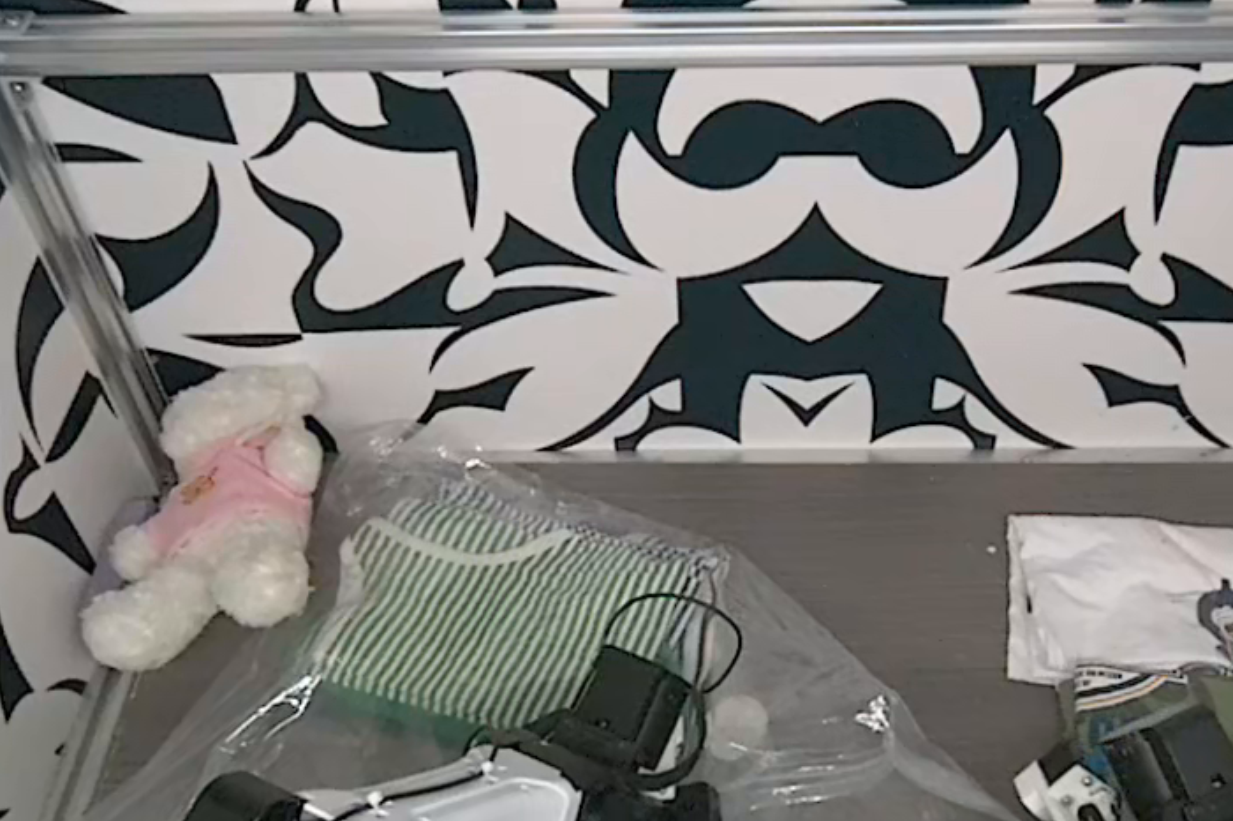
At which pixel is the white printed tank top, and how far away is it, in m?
(1084, 592), 1.110 m
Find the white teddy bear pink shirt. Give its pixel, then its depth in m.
(231, 532), 1.044 m
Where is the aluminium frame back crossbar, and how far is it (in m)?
(825, 36), 0.976 m
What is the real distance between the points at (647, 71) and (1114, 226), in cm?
40.1
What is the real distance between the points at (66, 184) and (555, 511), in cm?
45.5
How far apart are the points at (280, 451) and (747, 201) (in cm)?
42.5
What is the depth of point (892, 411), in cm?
124.1
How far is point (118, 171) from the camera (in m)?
1.03
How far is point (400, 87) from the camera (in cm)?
99.2
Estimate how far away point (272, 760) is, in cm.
94.6
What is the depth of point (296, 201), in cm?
106.0
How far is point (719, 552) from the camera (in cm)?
111.3
